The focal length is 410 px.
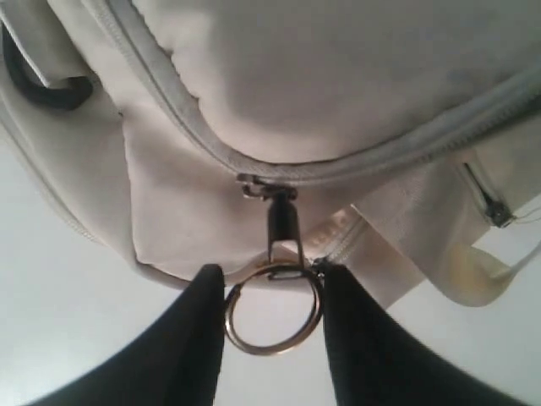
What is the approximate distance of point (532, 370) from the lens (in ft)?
0.906

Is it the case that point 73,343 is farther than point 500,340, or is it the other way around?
point 73,343

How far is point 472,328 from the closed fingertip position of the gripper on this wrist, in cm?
22.6

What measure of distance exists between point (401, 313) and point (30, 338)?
0.357m

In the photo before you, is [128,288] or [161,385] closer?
[161,385]

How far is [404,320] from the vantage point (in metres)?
0.301

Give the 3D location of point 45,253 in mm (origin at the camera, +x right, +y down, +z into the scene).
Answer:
(-215, 66, 403)

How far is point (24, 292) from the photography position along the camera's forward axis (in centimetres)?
41.5

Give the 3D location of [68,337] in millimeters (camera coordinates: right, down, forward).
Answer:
(-192, 146, 402)

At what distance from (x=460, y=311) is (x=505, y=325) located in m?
0.028

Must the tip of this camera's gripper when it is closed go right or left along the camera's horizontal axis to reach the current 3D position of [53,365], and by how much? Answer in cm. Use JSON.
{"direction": "left", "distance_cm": 21.3}

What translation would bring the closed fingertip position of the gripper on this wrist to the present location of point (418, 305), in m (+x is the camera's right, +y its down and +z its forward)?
(0.104, 0.054, 0.178)

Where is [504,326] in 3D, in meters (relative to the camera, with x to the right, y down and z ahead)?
(0.157, 0.094, 0.281)

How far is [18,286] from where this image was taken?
16.40 inches

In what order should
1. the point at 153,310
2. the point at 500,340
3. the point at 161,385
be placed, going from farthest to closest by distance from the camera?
the point at 153,310
the point at 500,340
the point at 161,385

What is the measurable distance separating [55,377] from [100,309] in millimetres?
94

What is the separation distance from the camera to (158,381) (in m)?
0.065

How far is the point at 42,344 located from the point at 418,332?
0.352 m

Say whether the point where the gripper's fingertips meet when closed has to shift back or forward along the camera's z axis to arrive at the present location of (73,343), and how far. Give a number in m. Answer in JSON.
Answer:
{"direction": "forward", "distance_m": 0.282}

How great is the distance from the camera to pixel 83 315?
395 millimetres

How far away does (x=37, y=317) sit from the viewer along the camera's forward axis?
41.2cm

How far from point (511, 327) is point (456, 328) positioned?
0.034m

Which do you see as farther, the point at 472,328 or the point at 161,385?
the point at 472,328

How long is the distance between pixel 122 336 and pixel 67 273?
0.261 ft

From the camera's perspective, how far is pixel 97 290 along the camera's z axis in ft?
1.272

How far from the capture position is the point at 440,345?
11.56 inches

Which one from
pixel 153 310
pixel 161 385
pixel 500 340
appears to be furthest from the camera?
pixel 153 310
